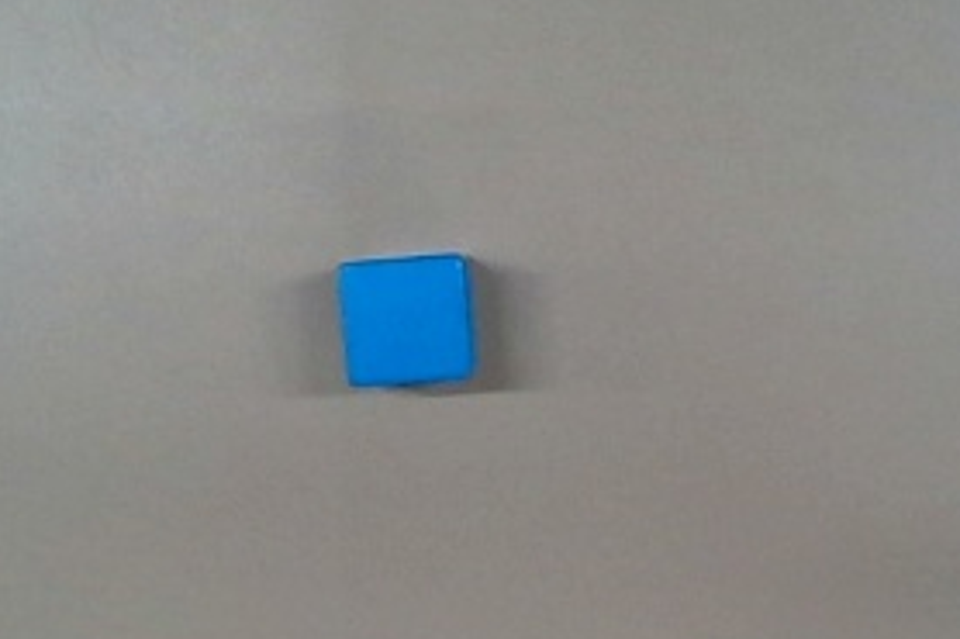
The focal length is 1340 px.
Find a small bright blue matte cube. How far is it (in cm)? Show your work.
Position in the image: (405, 305)
Edges: (344, 326), (472, 316)
Size in pixels = √((472 - 344)² + (326 - 316)²) = 128 px
Physical size ≈ 5.0 cm
Depth = focal length × physical size / size in pixels = 1340 × 5.0 / 128 = 52.3 cm
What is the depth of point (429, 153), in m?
0.560
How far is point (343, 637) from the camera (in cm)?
59.4
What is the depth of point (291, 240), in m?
0.568
